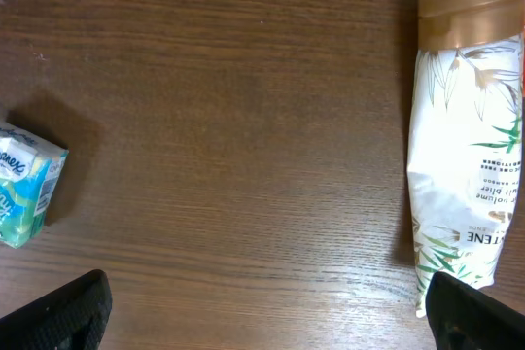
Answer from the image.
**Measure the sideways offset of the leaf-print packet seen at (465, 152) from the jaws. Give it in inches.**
4.6 to the right

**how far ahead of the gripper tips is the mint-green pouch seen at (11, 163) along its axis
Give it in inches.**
4.3

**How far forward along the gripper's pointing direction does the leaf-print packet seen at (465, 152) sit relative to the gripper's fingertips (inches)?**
4.0

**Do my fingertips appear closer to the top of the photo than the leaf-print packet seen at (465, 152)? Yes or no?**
no

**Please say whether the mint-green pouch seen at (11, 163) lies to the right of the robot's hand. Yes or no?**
no

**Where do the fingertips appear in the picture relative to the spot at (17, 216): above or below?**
below

